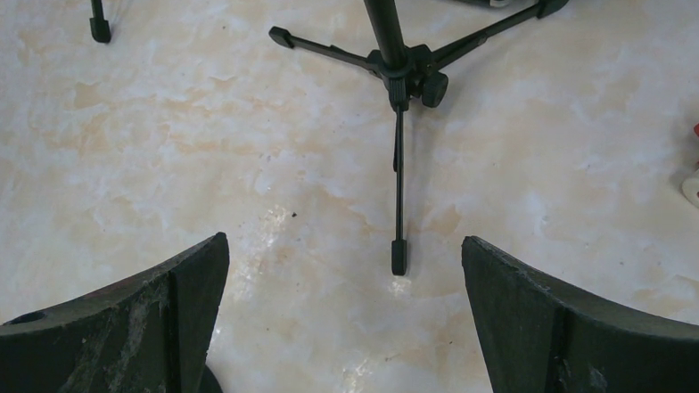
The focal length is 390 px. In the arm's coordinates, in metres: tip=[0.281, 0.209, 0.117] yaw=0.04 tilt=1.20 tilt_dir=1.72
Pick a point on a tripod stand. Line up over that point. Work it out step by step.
Tripod stand: at (406, 67)
Where the gripper would land: (391, 273)
Offset right in the picture ~ 0.022 m
Offset up in the picture ~ 0.114 m
Picture right, in the arm's axes = (cos(yaw), sin(yaw)) = (cos(0.04), sin(0.04)) = (0.999, 0.040)
Picture up, in the arm's axes = (-sin(yaw), cos(yaw)) = (-0.040, 0.999)
Move = offset right * picture right + offset up * picture up = 0.022 * (0.999, 0.040) + 0.114 * (-0.040, 0.999) = (0.017, 0.115) m
New position = tip + move = (0.281, 0.209) + (0.017, 0.115) = (0.298, 0.324) m
Distance to move = sqrt(0.017**2 + 0.115**2) = 0.116 m
Lined up to begin with (within 0.02 m)? 0.116 >= 0.02, so no
